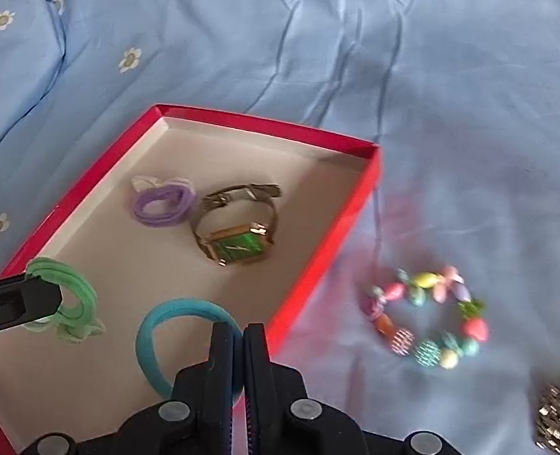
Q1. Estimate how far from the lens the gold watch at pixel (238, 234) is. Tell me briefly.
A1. Looks like 22.2 cm.

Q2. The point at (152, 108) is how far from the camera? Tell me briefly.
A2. About 32.7 cm from the camera.

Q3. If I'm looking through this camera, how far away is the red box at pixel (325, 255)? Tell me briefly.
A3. Estimated at 20.7 cm.

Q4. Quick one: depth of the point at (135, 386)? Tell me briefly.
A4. Somewhere near 20.0 cm.

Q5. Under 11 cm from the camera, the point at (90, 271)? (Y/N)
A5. N

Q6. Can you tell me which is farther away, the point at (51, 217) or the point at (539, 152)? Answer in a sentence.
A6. The point at (51, 217) is more distant.

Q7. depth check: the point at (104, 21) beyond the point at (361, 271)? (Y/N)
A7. Y

